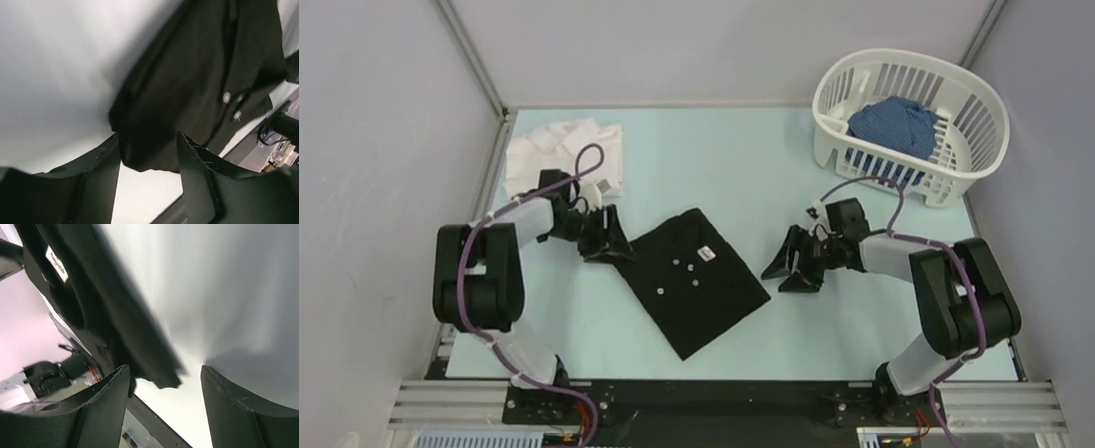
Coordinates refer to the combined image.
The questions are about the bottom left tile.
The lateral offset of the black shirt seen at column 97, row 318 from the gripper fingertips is 7 cm to the left.
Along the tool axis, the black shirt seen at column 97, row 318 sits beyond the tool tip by 7 cm.
